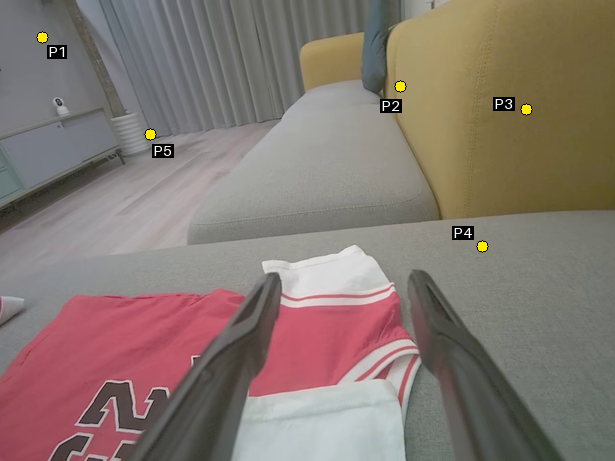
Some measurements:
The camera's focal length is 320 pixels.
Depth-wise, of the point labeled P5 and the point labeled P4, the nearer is the point labeled P4.
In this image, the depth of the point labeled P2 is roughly 128.7 centimeters.
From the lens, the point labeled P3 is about 44.9 centimeters away.
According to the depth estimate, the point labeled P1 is 282.3 centimeters from the camera.
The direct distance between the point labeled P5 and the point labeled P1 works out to 138.2 centimeters.
